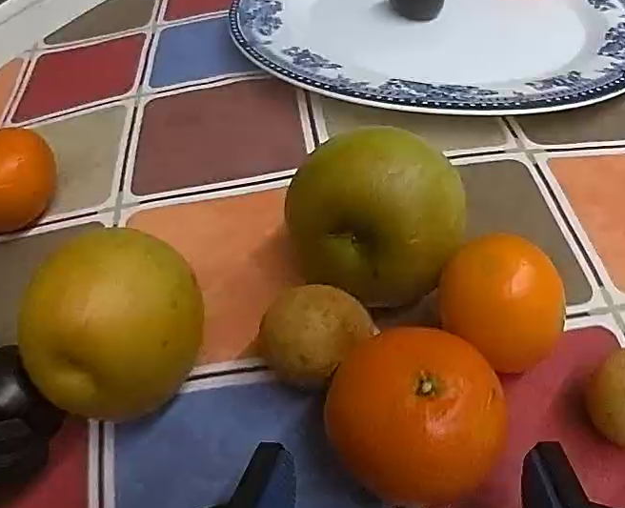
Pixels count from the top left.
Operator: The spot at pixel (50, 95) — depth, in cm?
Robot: 27.2cm.
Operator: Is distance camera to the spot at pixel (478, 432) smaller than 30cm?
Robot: Yes.
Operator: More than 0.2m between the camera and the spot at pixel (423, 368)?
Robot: No.
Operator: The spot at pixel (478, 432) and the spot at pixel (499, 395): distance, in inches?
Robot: 0.5in.
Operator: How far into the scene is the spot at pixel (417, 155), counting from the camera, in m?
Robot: 0.144m.
